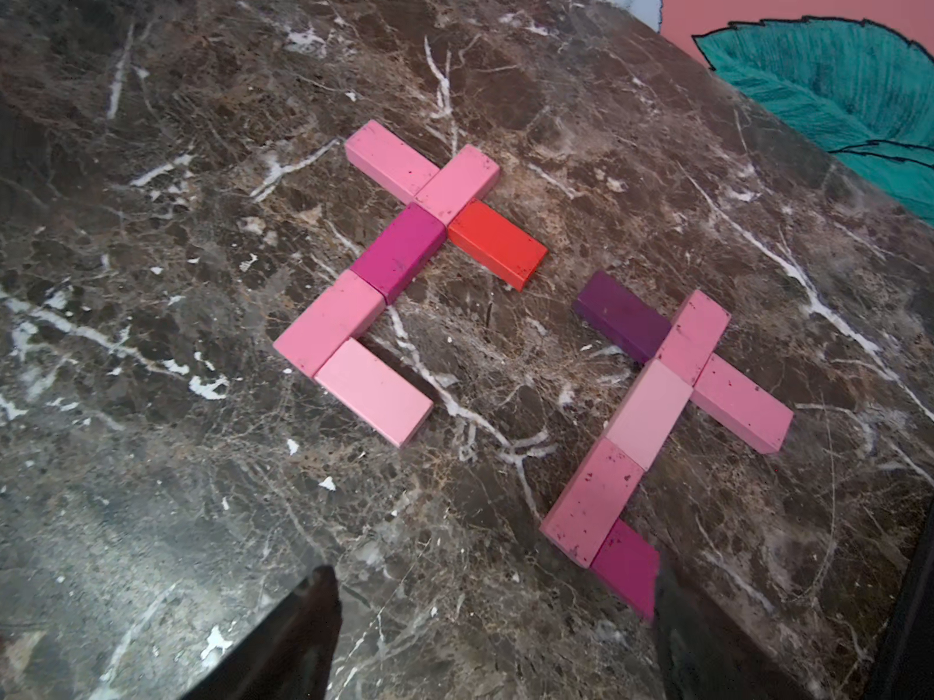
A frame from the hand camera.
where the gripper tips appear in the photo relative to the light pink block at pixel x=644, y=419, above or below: Below.
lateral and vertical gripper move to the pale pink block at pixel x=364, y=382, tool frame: 0.073 m left / 0.021 m down.
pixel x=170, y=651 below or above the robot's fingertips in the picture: Below.
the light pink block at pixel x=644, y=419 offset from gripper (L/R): 0.088 m right.
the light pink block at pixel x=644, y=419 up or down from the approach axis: Down.
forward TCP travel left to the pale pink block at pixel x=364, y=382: 0.127 m.
